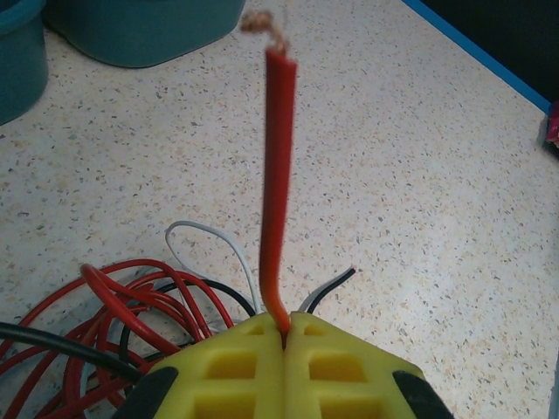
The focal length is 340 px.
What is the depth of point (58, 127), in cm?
19.2
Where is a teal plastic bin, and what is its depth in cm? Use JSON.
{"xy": [120, 32], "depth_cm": 19.9}
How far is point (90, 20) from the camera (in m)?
0.19
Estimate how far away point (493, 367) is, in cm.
20.9
